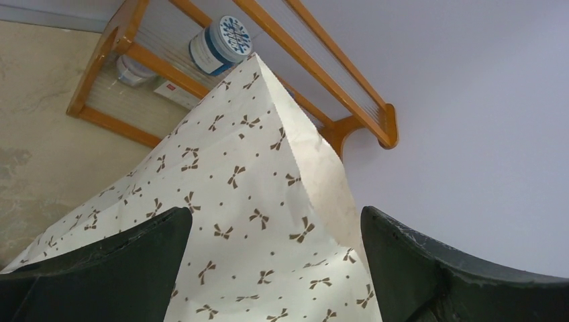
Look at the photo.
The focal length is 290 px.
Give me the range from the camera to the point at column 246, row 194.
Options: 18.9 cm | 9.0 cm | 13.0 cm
18.9 cm
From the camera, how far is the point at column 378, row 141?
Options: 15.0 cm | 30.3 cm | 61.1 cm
61.1 cm
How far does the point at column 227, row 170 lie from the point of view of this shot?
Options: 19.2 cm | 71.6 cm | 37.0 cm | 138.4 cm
19.2 cm
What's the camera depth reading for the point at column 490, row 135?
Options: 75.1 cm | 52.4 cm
52.4 cm
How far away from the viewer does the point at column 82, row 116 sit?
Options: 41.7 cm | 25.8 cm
41.7 cm
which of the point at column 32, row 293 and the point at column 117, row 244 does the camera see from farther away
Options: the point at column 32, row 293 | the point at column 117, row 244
the point at column 117, row 244
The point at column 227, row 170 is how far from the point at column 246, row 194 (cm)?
2.1 cm.
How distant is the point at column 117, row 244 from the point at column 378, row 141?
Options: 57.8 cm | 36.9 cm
57.8 cm
